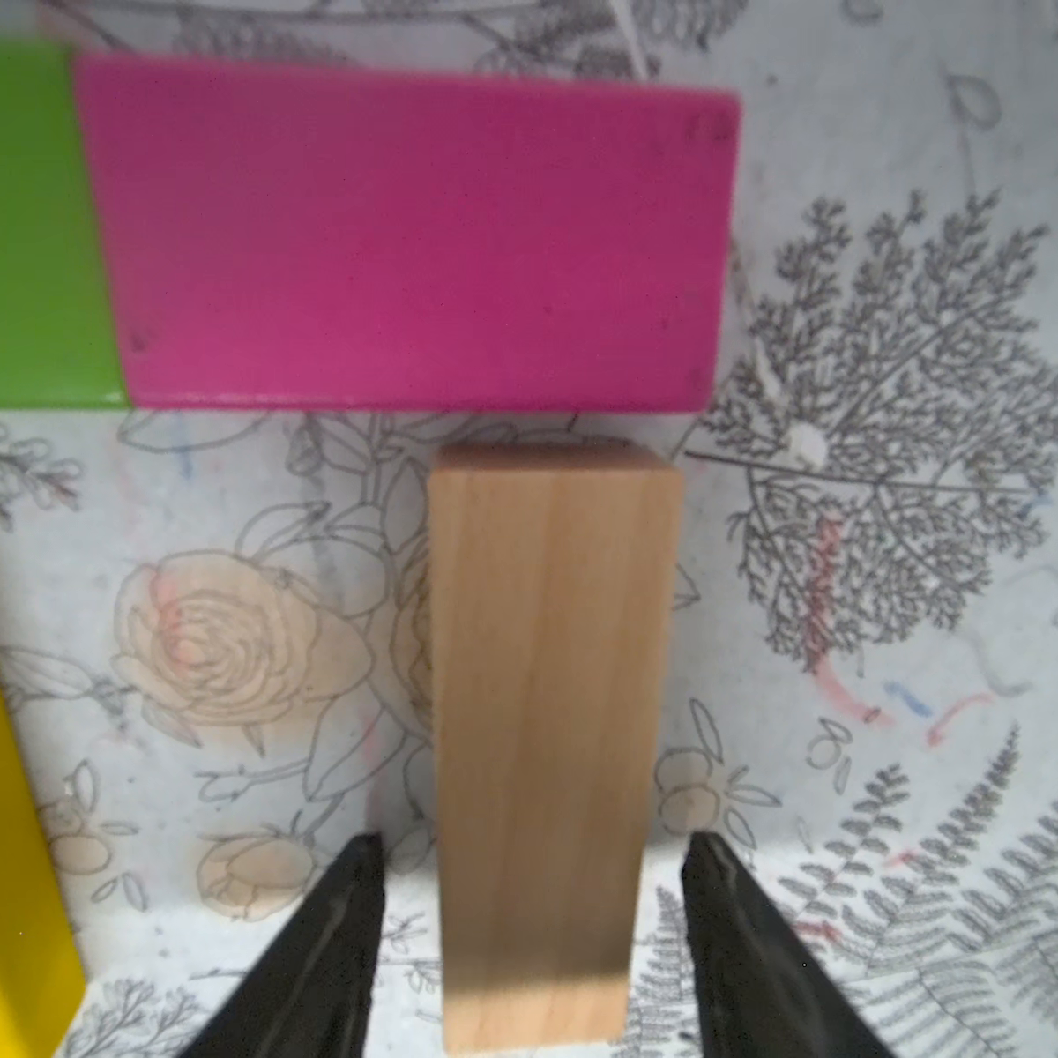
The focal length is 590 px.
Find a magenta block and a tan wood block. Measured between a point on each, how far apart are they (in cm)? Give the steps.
Magenta block: pixel (376, 240), depth ≈ 5.7 cm
Tan wood block: pixel (552, 523), depth ≈ 6.8 cm
Difference in the image plane ≈ 3.0 cm
Depth difference = 6.8 - 5.7 = 1.1 cm
Straight-line distance = √(difference in the image plane² + depth difference²) = √(3.0² + 1.1²) = 3.2 cm
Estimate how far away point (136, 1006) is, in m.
0.10
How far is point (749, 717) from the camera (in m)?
0.10
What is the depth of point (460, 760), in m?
0.08
